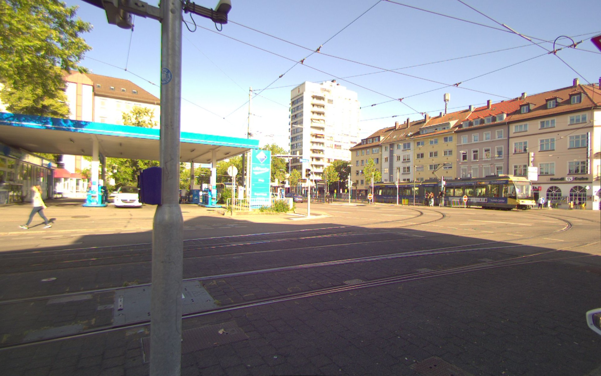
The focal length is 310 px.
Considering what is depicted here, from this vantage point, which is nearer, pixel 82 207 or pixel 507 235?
pixel 507 235

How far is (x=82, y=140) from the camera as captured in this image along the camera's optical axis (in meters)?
23.4

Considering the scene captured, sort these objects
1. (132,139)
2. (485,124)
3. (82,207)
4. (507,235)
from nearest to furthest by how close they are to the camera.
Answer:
1. (507,235)
2. (82,207)
3. (132,139)
4. (485,124)

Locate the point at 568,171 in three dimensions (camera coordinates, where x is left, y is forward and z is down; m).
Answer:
(-40.67, 47.20, -2.75)

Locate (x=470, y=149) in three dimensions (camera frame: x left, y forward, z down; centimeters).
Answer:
(-3309, 6074, -765)

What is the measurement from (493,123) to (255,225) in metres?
59.3

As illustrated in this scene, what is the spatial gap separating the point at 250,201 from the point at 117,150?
1743 centimetres

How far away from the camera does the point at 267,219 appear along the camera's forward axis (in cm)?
1584

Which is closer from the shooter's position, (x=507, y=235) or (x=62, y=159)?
(x=507, y=235)

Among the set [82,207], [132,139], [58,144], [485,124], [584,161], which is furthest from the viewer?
[485,124]

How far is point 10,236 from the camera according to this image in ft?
30.5

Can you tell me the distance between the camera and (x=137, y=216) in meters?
15.2

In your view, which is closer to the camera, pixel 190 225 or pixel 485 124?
pixel 190 225

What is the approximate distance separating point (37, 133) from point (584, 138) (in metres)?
63.9

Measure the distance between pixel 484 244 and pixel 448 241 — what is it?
870mm

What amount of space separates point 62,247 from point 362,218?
12.5 metres

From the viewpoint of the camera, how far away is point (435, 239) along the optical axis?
8.92 m

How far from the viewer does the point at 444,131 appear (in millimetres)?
64780

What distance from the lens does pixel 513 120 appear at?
54.0 metres

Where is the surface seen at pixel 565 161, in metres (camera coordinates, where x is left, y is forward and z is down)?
(-40.69, 47.74, -4.29)

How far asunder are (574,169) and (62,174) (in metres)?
76.0

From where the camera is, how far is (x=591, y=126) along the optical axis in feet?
147

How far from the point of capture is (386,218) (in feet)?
52.1
